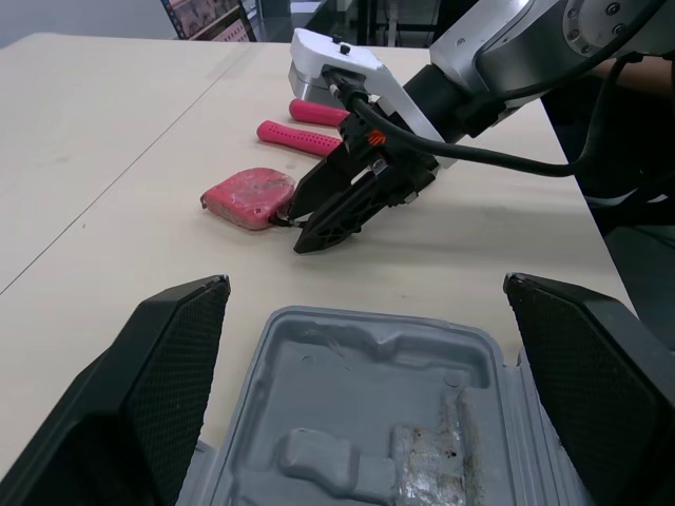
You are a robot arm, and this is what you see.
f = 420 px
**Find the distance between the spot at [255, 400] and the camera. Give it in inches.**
Depth: 7.6 inches.

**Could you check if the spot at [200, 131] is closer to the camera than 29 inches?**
yes

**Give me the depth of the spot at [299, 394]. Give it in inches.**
7.9 inches, roughly.

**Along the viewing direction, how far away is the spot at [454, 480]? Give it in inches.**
Approximately 6.6 inches.

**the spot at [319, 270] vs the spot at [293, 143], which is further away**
It would be the spot at [293, 143].

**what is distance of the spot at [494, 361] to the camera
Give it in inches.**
Around 8.0 inches.

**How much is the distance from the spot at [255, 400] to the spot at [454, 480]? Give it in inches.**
They're about 3.7 inches apart.

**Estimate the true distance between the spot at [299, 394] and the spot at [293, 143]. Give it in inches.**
They're about 10.2 inches apart.

